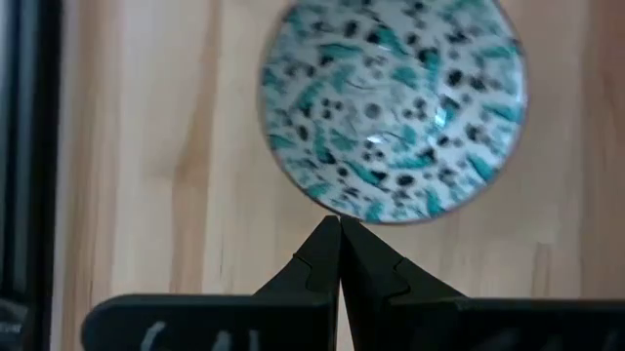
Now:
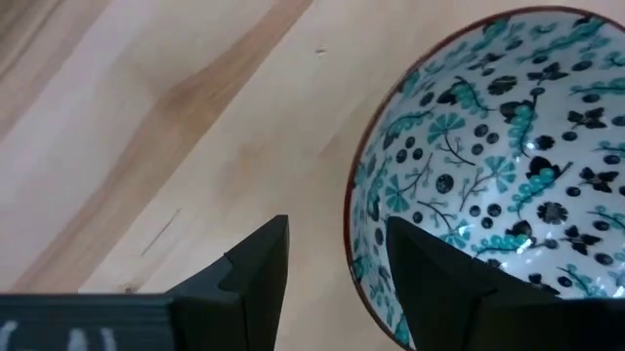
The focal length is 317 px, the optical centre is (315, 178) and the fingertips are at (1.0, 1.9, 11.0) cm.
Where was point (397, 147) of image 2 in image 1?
[320, 111]
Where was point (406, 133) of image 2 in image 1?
[317, 98]
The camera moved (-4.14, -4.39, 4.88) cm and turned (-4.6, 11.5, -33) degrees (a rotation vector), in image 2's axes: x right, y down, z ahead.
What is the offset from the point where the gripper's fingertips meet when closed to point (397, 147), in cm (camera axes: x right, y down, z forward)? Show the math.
Match in image 1: (320, 111)
Lens distortion: small
Without the rotation = (320, 111) rotated by (4.6, -11.5, 33) degrees = (303, 81)
Shift in x = 303 - 397 = -94 px
Pixels from centre = 303 - 315 = -12 px
Depth = (focal length * move right - pixels from centre * move ahead) / shift = (317 * (-4.14) - (-12) * 4.88) / (-94) = (-1312.38 - (-58.56)) / (-94) = -1253.82 / (-94) = 13.3 cm
Right of the camera = (x - centre x) * depth / focal length = (397 - 315) * 13.3 / 317 = 3.4 cm
Down from the camera = (y - centre y) * depth / focal length = (147 - 178) * 13.3 / 317 = -1.3 cm
Offset = (right, down, depth) - fingertips = (3.4, -1.3, 13.3) - (1.0, 1.9, 11.0) = (2.4, -3.2, 2.3) cm
If I closed now, would that point be between the fingertips? no
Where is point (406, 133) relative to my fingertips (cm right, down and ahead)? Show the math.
Match in image 1: (317, 98)
Lens distortion: small
Without the rotation = (317, 98) rotated by (4.6, -11.5, 33) degrees = (308, 68)
Shift in x = 308 - 406 = -98 px
Pixels from centre = 308 - 315 = -7 px
Depth = (focal length * move right - pixels from centre * move ahead) / shift = (317 * (-4.14) - (-7) * 4.88) / (-98) = (-1312.38 - (-34.16)) / (-98) = -1278.22 / (-98) = 13.0 cm
Right of the camera = (x - centre x) * depth / focal length = (406 - 315) * 13.0 / 317 = 3.7 cm
Down from the camera = (y - centre y) * depth / focal length = (133 - 178) * 13.0 / 317 = -1.8 cm
Offset = (right, down, depth) - fingertips = (3.7, -1.8, 13.0) - (1.0, 1.9, 11.0) = (2.7, -3.7, 2.0) cm
If I closed now, would that point be between the fingertips? no
